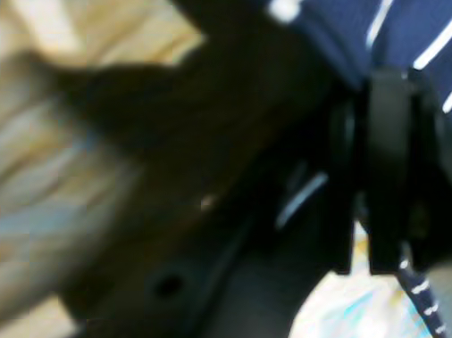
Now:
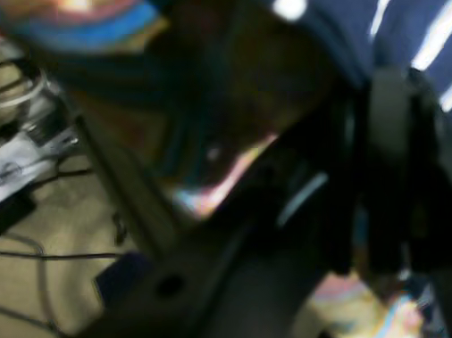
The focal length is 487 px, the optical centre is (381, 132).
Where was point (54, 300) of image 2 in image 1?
out of view
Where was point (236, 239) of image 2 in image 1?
on the gripper
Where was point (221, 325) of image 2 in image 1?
on the gripper
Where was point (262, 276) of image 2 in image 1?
on the gripper
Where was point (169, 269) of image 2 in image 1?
on the gripper
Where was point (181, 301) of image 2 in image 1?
on the gripper
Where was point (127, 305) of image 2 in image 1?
on the gripper
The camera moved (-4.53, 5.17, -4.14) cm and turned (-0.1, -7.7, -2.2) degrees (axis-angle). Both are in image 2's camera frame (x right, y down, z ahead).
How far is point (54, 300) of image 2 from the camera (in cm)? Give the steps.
Same point in image 1: out of view, so can't triangulate
Depth ≈ 85.9 cm
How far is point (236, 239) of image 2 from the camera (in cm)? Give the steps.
Same point in image 1: it moves with the camera, so can't triangulate
Depth ≈ 7.3 cm
